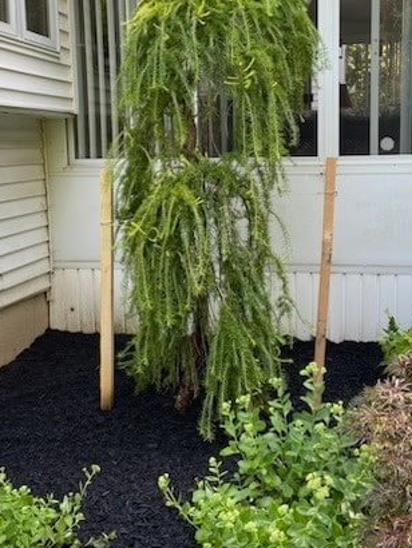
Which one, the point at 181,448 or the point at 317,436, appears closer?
the point at 317,436

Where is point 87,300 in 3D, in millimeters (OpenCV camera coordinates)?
(-864, 183, 4428)

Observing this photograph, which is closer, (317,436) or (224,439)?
(317,436)

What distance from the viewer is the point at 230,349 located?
282cm

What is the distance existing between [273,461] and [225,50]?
168 centimetres

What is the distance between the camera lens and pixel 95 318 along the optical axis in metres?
4.45

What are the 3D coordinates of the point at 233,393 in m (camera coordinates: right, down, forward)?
(0.13, 0.56, 2.88)

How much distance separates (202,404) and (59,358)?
4.27 ft

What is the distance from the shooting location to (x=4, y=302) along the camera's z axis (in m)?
3.92

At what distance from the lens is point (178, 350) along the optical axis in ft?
10.2

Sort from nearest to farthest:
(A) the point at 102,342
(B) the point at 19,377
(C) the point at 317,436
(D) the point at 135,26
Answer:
(C) the point at 317,436
(D) the point at 135,26
(A) the point at 102,342
(B) the point at 19,377

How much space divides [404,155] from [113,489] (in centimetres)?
263

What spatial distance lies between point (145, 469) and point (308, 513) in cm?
110

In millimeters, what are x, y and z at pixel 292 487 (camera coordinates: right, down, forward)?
(301, 732, 2114)

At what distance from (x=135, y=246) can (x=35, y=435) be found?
3.67 feet

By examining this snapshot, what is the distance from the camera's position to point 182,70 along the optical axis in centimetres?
254

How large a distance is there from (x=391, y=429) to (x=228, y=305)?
1402 millimetres

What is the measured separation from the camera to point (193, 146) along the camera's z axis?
2.88m

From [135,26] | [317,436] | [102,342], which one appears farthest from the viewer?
[102,342]

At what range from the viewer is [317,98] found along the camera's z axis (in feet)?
12.4

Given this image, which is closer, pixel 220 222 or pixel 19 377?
pixel 220 222

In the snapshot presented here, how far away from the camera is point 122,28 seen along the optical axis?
157 inches

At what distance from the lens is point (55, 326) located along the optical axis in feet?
14.9
